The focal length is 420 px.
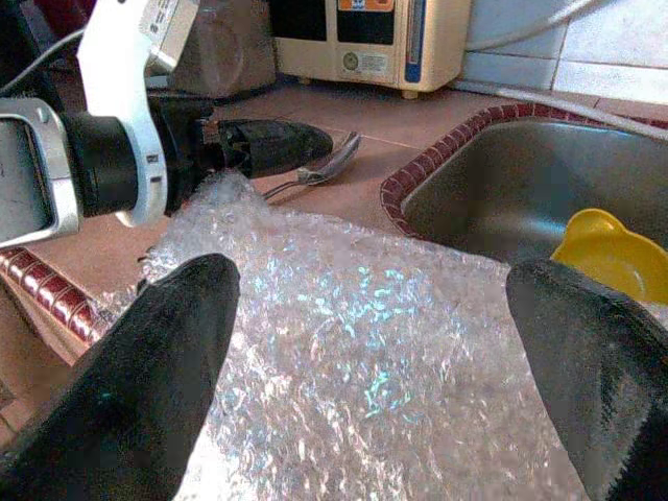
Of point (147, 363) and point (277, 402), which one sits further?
point (277, 402)

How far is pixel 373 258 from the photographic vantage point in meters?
0.160

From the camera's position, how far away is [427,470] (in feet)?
0.396

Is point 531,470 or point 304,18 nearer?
point 531,470

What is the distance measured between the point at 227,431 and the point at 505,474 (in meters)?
0.091

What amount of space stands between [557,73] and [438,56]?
0.178 meters

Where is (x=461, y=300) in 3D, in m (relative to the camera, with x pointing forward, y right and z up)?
(0.143, 0.044, -0.019)

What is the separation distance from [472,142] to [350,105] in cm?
14.7

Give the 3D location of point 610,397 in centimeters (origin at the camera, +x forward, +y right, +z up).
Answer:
(6.5, 4.3, -2.4)

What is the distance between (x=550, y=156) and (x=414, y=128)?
175 mm

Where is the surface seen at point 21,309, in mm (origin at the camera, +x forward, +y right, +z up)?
(292, -218, -46)

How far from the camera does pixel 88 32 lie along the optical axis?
0.190 metres

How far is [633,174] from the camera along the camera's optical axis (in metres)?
0.444

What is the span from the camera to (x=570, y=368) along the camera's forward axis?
76mm

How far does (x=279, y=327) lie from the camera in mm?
159

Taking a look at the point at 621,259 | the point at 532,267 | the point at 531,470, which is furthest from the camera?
the point at 621,259

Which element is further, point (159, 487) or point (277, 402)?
point (277, 402)

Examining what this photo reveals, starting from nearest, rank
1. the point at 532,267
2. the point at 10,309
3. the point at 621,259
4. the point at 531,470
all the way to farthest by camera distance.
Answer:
the point at 532,267
the point at 531,470
the point at 10,309
the point at 621,259

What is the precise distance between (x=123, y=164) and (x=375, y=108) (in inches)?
13.65

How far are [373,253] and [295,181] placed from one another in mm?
185

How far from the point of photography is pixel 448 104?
485 mm

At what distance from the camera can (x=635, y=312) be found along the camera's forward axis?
0.226 feet

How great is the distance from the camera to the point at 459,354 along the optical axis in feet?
0.441
